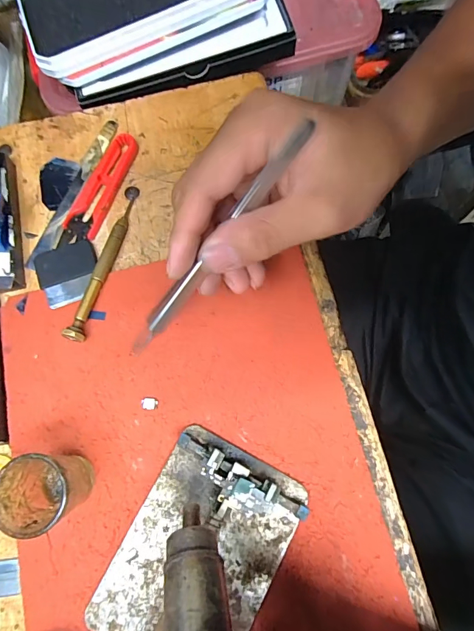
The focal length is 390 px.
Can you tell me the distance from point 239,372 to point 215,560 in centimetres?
10.7

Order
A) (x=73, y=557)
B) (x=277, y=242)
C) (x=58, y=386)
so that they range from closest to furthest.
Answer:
(x=277, y=242), (x=73, y=557), (x=58, y=386)

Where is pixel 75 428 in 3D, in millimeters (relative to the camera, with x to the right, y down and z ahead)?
(-99, 69, 232)

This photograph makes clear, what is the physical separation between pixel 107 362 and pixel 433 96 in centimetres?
24.1

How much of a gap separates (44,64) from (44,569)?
0.336 meters

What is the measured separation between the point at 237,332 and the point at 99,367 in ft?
0.294

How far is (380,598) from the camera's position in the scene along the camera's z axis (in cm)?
20.4

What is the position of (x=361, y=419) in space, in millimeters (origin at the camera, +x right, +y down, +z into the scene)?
(75, 63, 236)

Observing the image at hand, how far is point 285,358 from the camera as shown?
0.794 feet

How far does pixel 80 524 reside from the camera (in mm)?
216

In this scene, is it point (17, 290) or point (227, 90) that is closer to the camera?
point (17, 290)

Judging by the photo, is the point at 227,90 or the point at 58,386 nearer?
the point at 58,386

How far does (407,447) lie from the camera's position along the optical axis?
0.377m

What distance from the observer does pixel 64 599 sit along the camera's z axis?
20.6 cm

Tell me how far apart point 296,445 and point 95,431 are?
0.121 metres

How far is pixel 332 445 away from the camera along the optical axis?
227 mm

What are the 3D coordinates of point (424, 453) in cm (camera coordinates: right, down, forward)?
(17.5, 13.0, 36.5)

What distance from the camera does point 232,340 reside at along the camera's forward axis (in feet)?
0.804

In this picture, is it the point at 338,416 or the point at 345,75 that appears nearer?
the point at 338,416

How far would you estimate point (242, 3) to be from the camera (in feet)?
0.959

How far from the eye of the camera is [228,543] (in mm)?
210

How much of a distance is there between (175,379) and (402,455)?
0.257 m

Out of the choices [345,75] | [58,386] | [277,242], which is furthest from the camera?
[345,75]
